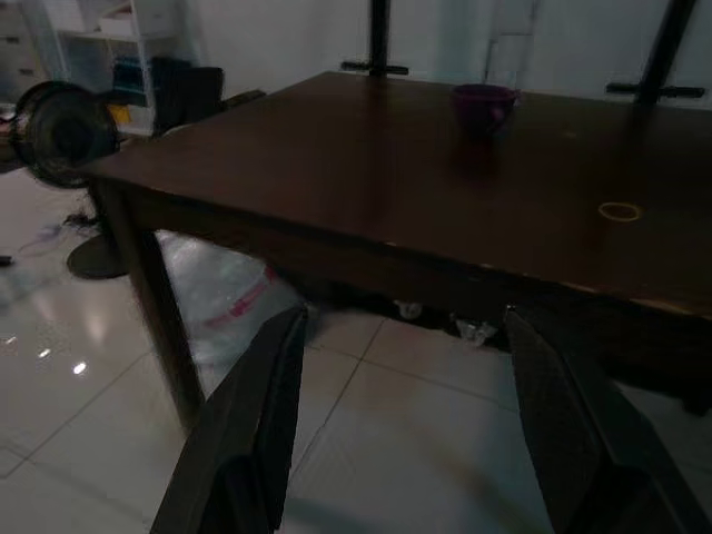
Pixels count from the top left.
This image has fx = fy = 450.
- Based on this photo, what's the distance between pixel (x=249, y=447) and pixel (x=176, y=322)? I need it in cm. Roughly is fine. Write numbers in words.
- Sixty-eight centimetres.
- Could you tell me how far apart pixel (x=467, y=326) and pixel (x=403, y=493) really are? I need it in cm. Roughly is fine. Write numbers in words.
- Fifty-two centimetres.
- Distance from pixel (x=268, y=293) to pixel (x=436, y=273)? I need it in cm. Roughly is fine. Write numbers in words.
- Eighty-five centimetres.
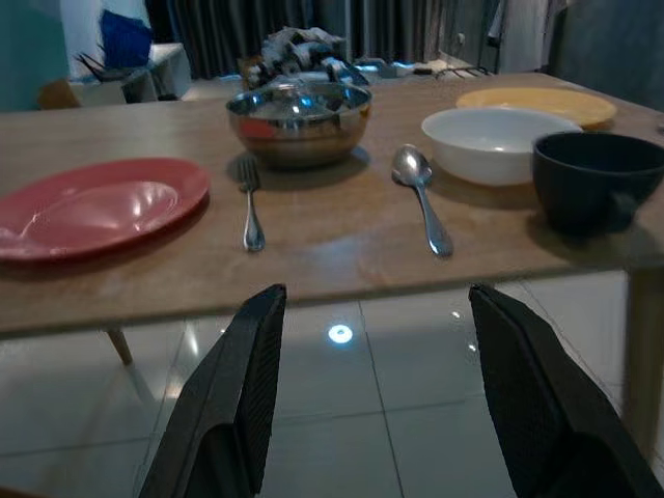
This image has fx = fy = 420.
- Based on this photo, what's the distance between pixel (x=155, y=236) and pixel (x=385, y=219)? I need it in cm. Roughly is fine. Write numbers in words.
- Twenty centimetres.
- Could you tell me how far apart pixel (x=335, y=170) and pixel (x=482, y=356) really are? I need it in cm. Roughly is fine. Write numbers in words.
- Thirty-eight centimetres.
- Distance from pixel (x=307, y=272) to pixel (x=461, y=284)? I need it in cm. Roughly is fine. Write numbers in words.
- Eleven centimetres.
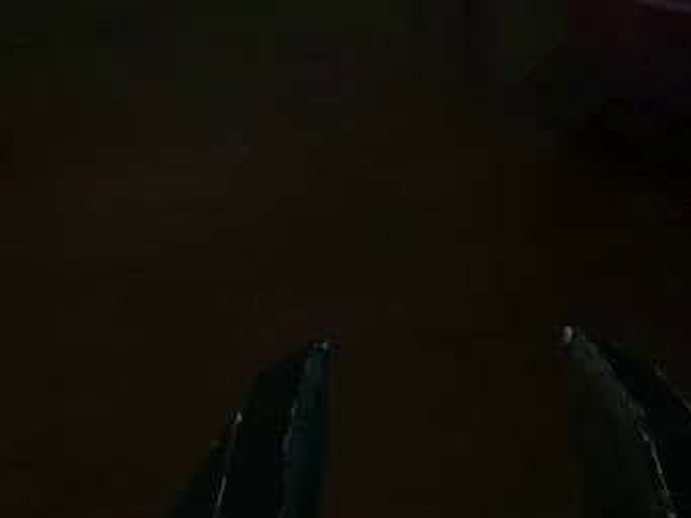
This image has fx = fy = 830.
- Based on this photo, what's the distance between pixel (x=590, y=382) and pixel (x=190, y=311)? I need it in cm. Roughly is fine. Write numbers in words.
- Nineteen centimetres.
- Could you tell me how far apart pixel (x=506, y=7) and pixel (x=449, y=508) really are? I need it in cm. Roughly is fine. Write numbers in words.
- Twenty-six centimetres.
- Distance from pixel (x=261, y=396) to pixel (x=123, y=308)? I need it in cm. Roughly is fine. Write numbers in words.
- Nineteen centimetres.
